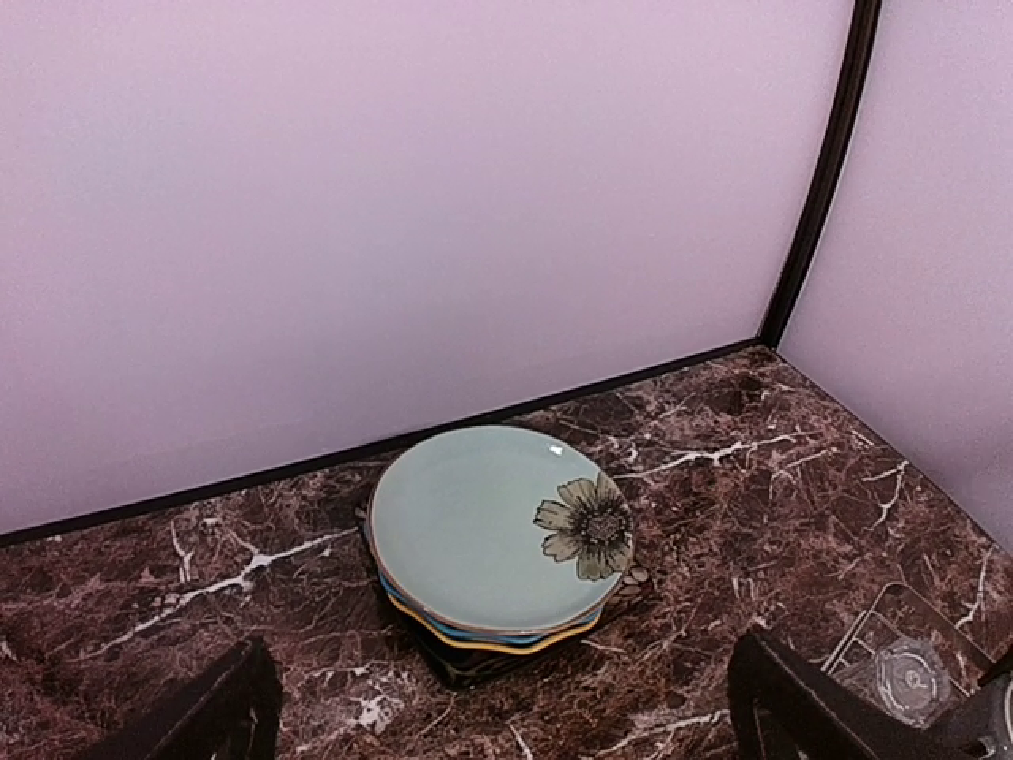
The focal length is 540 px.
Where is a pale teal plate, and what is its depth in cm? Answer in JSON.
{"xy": [500, 531], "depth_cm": 39.7}
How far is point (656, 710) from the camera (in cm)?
33.7
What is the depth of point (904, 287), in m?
0.61
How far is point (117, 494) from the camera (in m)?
0.44
